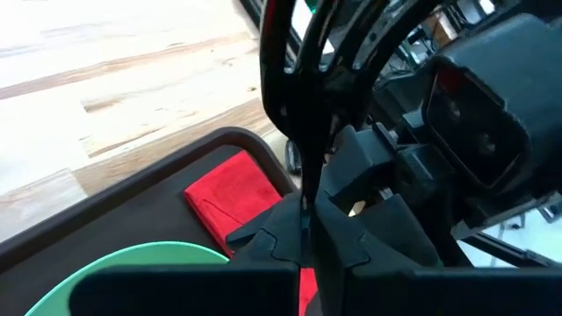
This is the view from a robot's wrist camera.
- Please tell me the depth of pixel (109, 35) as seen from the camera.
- 0.371 m.
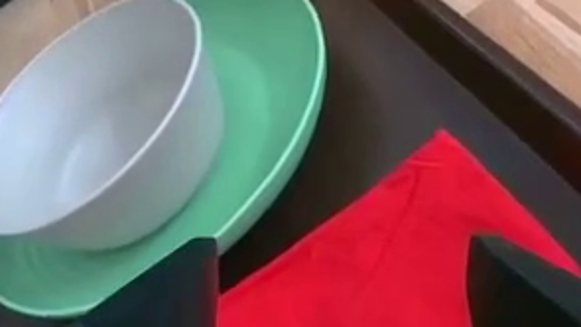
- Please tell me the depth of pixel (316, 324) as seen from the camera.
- 0.276 m.
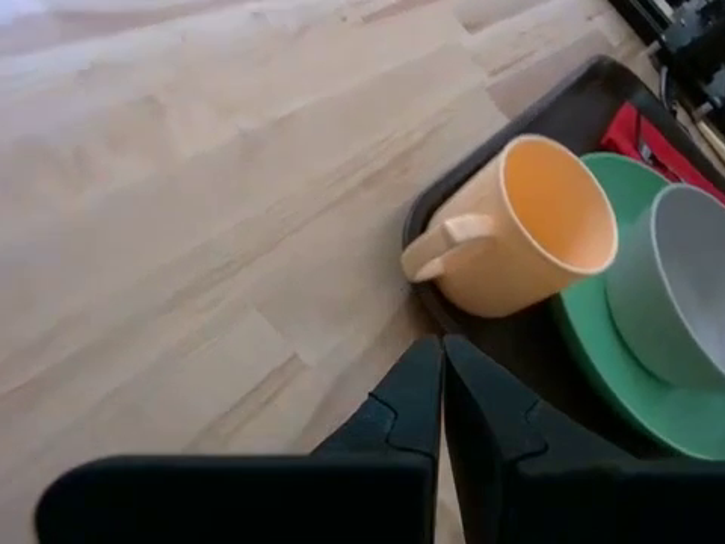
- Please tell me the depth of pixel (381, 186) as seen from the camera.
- 0.334 m.
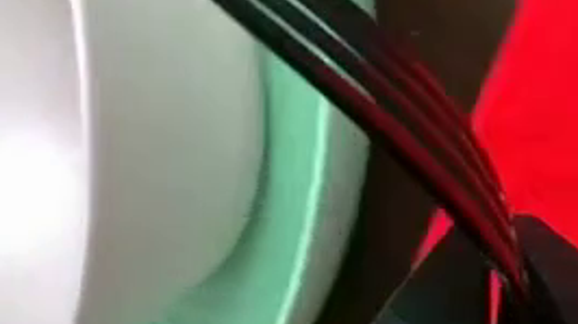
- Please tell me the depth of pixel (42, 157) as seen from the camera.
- 0.317 m.
